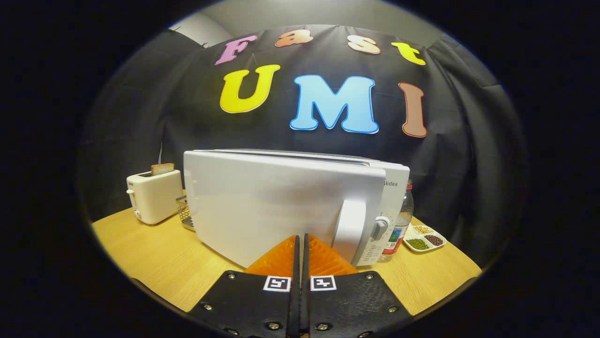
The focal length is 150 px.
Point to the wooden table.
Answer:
[154, 263]

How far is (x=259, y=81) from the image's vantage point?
553mm

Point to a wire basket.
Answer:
[184,213]

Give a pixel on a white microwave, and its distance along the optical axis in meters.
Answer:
(393,188), 0.200 meters

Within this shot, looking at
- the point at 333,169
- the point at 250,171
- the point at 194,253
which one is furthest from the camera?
the point at 194,253

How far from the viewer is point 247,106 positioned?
0.57 meters

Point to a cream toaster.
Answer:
(154, 195)

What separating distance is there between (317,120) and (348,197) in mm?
483

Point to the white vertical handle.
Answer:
(350, 227)

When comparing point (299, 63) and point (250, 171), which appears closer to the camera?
point (250, 171)

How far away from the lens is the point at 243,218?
0.17 metres

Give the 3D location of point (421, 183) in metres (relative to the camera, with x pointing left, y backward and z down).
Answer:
(-0.504, -0.522, 0.043)

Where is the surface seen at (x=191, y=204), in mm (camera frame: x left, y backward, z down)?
(213, -228, 65)

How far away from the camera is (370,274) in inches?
2.54

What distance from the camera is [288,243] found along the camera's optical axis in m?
0.12

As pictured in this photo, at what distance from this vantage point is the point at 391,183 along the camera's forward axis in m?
0.20

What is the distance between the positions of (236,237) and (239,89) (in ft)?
2.33

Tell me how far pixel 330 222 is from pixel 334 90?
583 millimetres

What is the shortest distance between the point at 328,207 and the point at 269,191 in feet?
0.20

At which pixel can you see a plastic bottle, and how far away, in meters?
[405, 211], 0.234 meters

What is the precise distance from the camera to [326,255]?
10.2cm

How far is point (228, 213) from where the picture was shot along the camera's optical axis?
0.18m

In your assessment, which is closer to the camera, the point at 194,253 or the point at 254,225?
the point at 254,225
